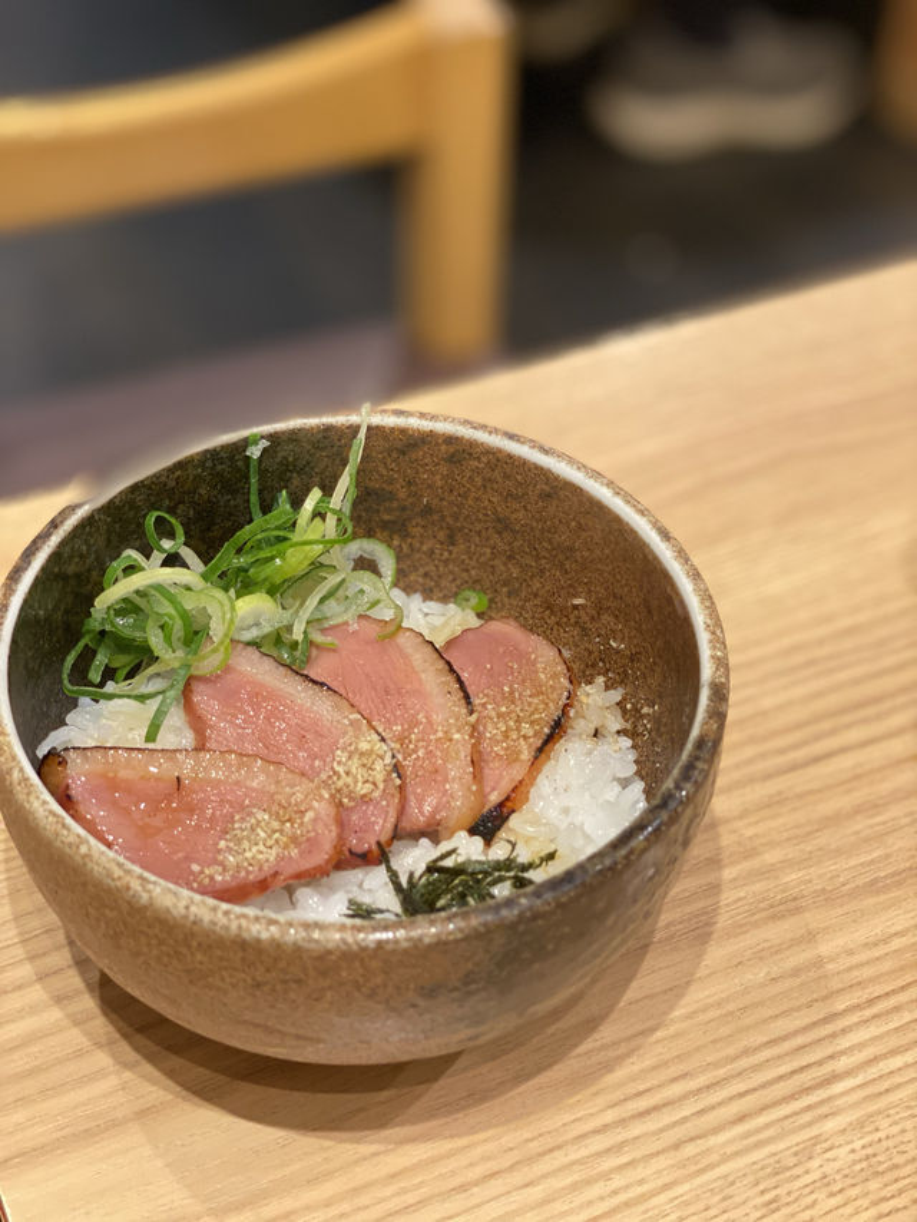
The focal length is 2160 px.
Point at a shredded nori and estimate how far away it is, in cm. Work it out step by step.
Pixel: (450, 883)
Edge pixels: (347, 906), (556, 854)
Apparent size = √((556 - 347)² + (906 - 854)²) = 215 px
Real size ≈ 3.6 cm
Distance = focal length · real size / apparent size = 2160 · 3.6 / 215 = 36.2 cm
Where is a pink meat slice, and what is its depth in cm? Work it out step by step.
Pixel: (199, 815)
Edge pixels: (42, 778), (337, 847)
Apparent size = √((337 - 42)² + (847 - 778)²) = 303 px
Real size ≈ 5.1 cm
Distance = focal length · real size / apparent size = 2160 · 5.1 / 303 = 36.4 cm
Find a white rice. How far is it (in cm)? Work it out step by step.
Pixel: (542, 827)
Edge pixels: (39, 754), (645, 797)
Apparent size = √((645 - 39)² + (797 - 754)²) = 608 px
Real size ≈ 10.8 cm
Distance = focal length · real size / apparent size = 2160 · 10.8 / 608 = 38.4 cm
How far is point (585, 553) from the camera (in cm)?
40.1
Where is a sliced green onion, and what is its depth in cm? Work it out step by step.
Pixel: (232, 592)
Edge pixels: (63, 672), (378, 540)
Apparent size = √((378 - 63)² + (672 - 540)²) = 342 px
Real size ≈ 6.3 cm
Distance = focal length · real size / apparent size = 2160 · 6.3 / 342 = 39.8 cm
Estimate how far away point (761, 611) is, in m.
0.456
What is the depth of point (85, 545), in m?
0.385
